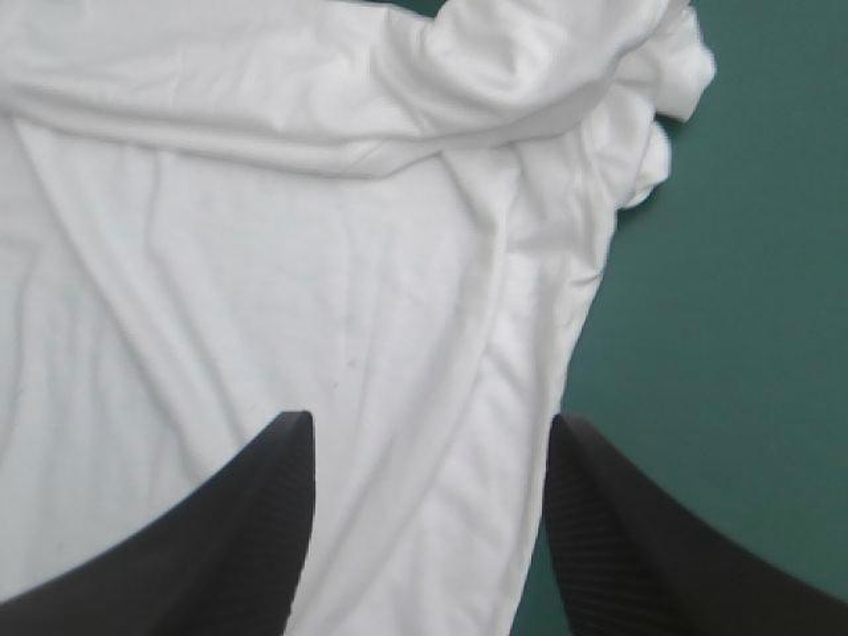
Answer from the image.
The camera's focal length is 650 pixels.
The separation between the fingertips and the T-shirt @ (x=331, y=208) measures 277 mm.
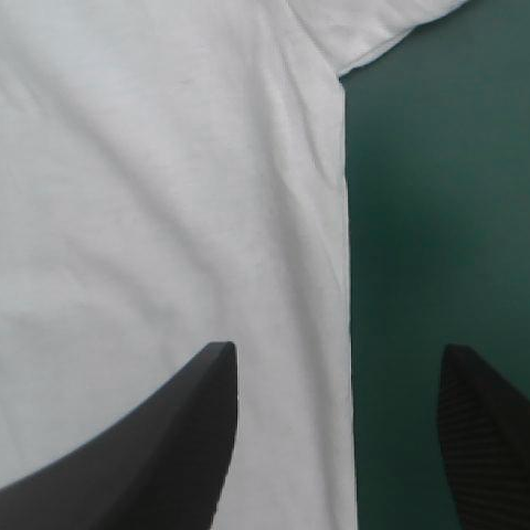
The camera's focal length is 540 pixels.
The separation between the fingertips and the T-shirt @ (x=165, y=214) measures 106 mm.
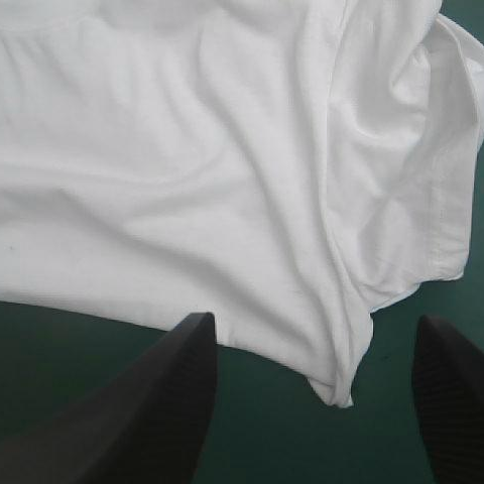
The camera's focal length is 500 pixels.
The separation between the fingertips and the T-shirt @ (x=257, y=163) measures 204 mm.
